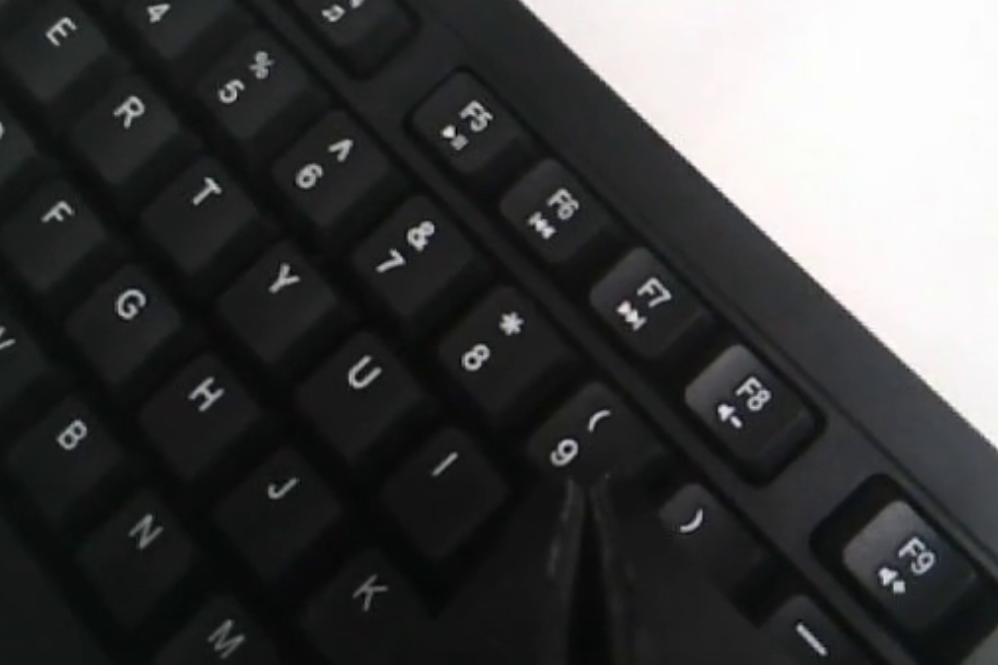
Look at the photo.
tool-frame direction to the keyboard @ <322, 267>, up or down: Up.
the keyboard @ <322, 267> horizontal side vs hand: Left.
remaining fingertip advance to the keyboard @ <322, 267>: 4 centimeters.
